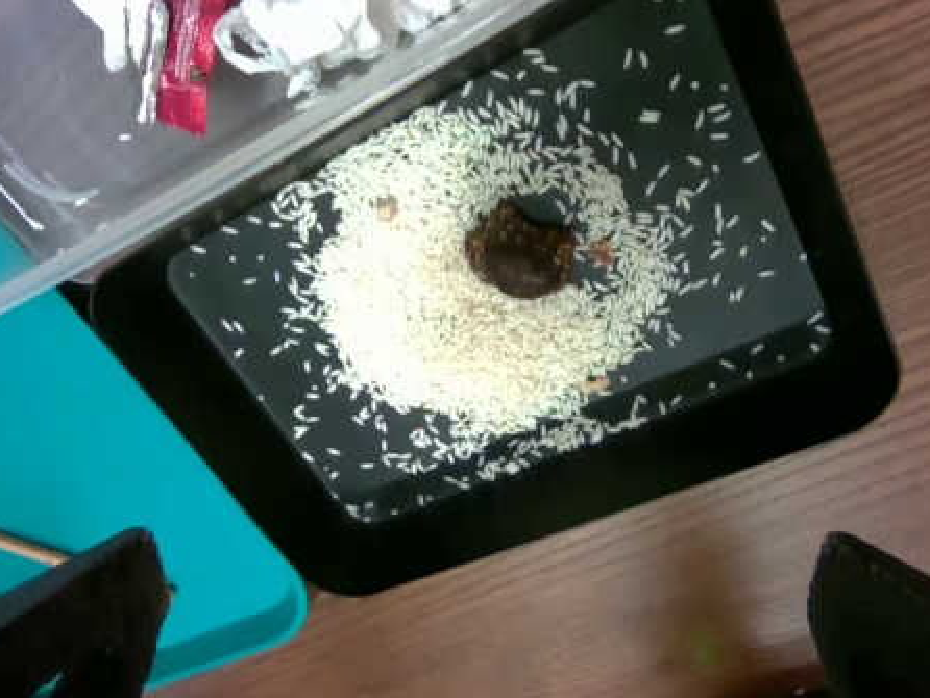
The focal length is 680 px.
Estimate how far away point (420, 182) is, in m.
0.268
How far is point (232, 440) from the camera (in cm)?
31.6
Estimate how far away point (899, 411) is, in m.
0.295
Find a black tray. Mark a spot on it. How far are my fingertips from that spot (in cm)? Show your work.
Where the fingertips would meet: at (482, 568), depth ≈ 9.5 cm
Black tray: at (755, 419), depth ≈ 28.5 cm
Ahead = object depth − fingertip depth = 28.5 − 9.5 = 19.0 cm
Right of the fingertips ≈ 11.5 cm
Down from the fingertips ≈ 0.7 cm
Total distance = √(ahead² + right² + down²) = √(19.0² + 11.5² + 0.7²) = 22.2 cm
